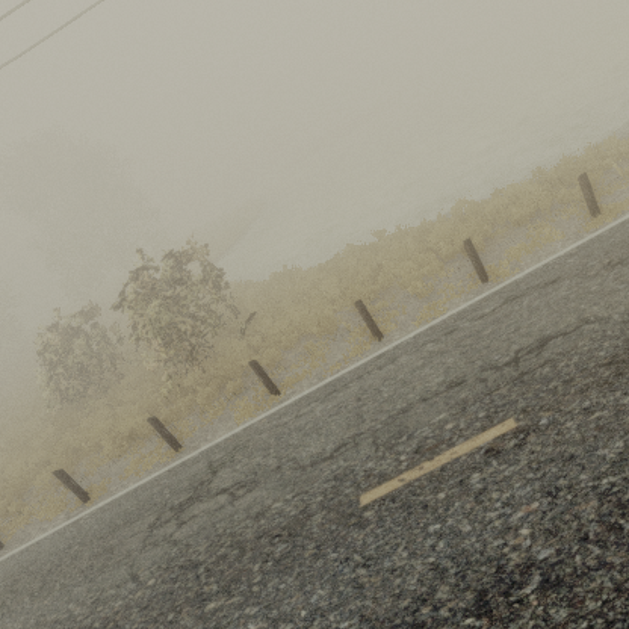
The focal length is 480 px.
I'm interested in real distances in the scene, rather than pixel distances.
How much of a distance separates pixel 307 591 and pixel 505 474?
2631 millimetres

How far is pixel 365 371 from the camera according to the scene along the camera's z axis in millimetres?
9202

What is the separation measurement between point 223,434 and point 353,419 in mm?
3803

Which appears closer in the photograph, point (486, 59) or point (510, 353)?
point (510, 353)

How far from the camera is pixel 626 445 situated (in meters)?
4.78

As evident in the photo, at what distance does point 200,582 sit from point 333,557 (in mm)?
2130

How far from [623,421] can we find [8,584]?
11.2 metres

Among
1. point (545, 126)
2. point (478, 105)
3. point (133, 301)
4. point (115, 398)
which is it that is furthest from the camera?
point (478, 105)

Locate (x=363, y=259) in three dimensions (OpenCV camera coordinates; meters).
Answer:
(1.53, -1.68, 14.40)

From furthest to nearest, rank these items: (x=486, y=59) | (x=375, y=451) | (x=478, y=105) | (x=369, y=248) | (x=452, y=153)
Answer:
1. (x=486, y=59)
2. (x=478, y=105)
3. (x=452, y=153)
4. (x=369, y=248)
5. (x=375, y=451)

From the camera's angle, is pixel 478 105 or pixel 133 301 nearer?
pixel 133 301

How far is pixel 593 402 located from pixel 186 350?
36.0 ft

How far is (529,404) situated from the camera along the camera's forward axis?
5986 millimetres

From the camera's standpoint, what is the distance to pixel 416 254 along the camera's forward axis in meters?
13.2

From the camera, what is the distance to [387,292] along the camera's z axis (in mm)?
12221

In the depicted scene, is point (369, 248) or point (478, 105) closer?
point (369, 248)

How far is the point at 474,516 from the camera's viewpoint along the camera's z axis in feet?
17.0

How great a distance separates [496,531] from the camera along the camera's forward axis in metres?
4.88

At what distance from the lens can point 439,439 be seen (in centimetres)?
642

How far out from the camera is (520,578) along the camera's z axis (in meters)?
4.39
